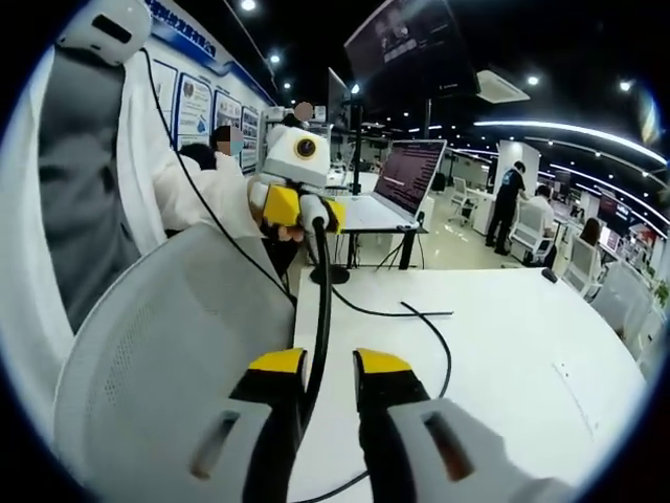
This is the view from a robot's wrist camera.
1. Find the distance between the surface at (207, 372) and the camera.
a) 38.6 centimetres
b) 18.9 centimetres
b)
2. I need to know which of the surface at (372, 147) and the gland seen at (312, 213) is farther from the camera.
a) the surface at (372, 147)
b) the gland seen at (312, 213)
a)
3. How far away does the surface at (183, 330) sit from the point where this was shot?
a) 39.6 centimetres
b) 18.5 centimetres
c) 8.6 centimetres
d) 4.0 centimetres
b)
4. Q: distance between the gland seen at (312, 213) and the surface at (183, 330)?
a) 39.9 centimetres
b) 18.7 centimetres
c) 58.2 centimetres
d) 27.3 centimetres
b)
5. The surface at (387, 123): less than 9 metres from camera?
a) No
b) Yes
b)
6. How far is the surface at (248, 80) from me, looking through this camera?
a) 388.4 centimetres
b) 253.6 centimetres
b)
